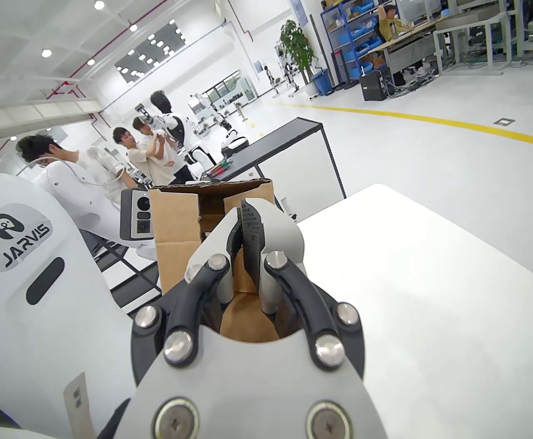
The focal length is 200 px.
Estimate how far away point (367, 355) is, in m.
0.397
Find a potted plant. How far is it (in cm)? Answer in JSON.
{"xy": [297, 45], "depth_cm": 430.1}
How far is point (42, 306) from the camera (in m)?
0.223
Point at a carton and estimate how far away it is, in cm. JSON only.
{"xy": [188, 212], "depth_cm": 13.1}
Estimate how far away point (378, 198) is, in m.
0.720
